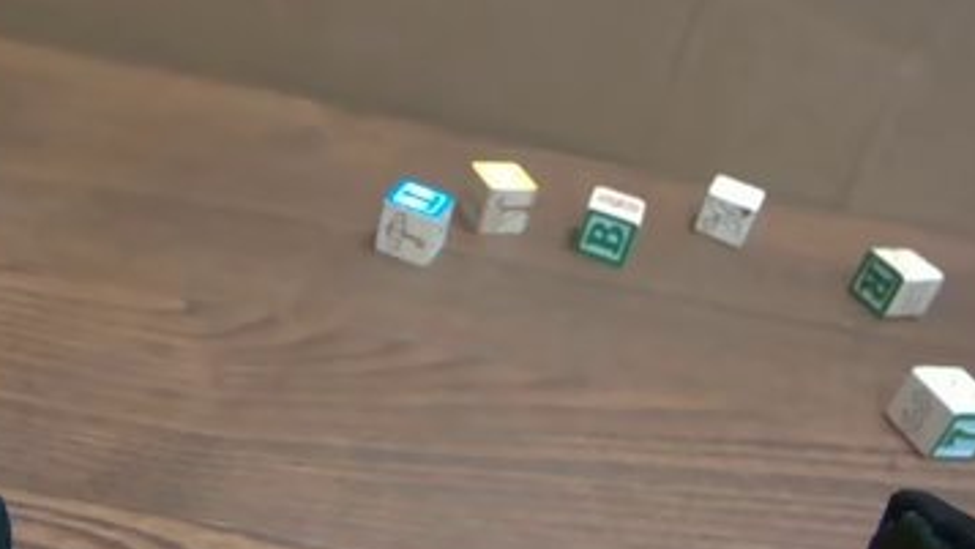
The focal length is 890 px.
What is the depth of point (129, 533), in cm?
28.9
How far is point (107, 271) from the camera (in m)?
0.409
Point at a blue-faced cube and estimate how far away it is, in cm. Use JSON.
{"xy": [419, 206], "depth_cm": 45.4}
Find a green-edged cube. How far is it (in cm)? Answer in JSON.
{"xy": [607, 236], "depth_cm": 49.8}
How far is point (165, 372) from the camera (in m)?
0.358
